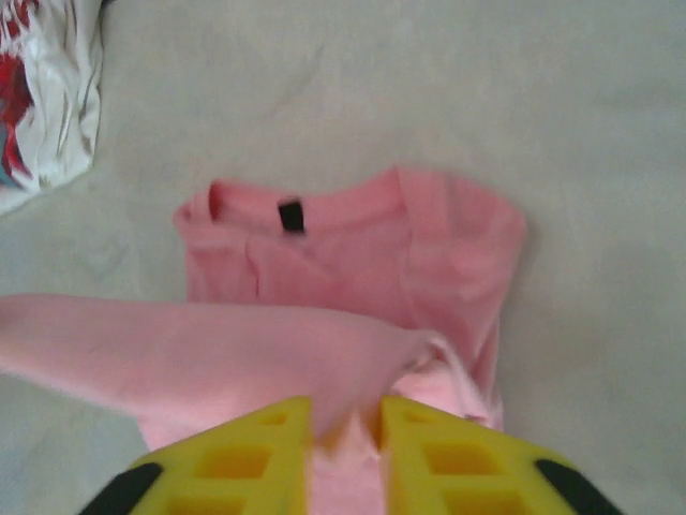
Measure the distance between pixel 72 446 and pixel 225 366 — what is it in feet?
1.216

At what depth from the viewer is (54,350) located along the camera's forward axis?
19.8 centimetres

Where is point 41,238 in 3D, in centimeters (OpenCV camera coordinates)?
(-33.4, -2.3, 47.0)

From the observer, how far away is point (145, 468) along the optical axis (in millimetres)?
63

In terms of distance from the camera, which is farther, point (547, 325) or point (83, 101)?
point (83, 101)

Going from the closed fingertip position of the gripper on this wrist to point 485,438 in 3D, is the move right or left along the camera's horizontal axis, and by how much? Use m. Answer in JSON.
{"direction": "right", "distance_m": 0.023}

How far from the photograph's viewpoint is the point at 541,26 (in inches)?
7.39

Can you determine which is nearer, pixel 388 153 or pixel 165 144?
pixel 388 153

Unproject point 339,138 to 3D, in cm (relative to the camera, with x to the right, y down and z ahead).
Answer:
(0.1, -7.1, 24.8)

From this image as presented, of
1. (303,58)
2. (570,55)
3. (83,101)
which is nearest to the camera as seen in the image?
(570,55)

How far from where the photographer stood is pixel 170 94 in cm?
34.2

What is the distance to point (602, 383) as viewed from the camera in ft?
0.561

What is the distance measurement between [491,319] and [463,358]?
0.022 metres

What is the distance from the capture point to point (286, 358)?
0.484 ft

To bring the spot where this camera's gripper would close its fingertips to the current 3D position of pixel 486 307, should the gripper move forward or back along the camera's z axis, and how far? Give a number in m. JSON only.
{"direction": "forward", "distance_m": 0.095}

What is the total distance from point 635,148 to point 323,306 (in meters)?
0.165

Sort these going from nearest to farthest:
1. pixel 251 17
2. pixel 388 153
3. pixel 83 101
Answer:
pixel 388 153 → pixel 251 17 → pixel 83 101

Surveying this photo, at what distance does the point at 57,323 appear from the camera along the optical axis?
0.685ft

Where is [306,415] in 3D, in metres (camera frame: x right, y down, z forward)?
(-0.006, 0.030, 0.081)

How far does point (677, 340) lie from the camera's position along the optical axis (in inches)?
6.24

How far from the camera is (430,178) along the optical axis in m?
0.211

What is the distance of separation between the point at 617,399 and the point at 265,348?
5.60 inches

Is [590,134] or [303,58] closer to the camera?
[590,134]

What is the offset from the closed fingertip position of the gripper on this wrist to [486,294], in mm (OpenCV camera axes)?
(65, -19, 95)

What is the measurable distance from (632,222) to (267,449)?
169 mm

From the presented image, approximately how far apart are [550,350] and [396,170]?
0.114 m

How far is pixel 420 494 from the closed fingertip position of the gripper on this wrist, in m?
0.038
